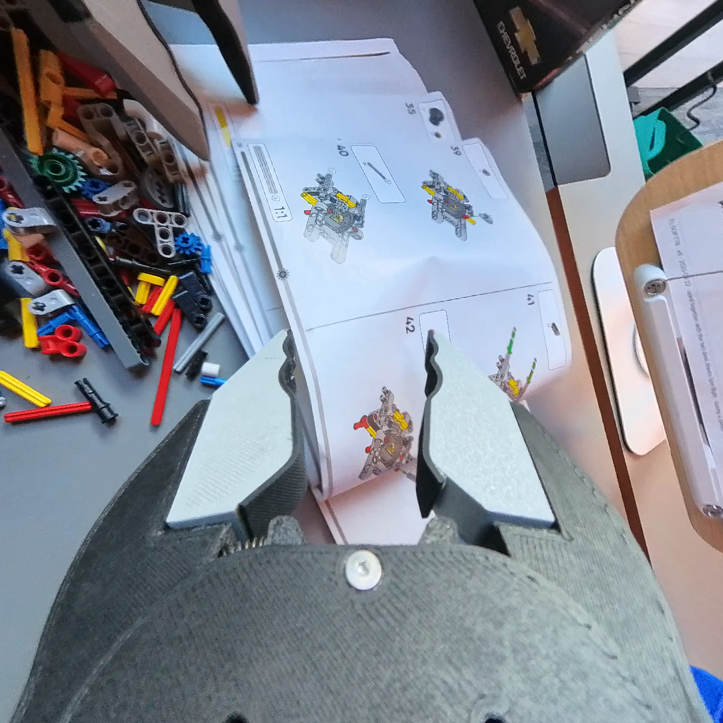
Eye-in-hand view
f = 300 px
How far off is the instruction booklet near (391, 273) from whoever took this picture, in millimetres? 178 mm
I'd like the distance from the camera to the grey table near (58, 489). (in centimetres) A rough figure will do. 15 cm
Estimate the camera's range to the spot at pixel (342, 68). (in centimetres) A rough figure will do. 21 cm
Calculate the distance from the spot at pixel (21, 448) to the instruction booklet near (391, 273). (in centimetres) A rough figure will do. 20 cm
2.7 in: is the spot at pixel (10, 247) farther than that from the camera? yes
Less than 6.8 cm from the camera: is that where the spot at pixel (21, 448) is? no
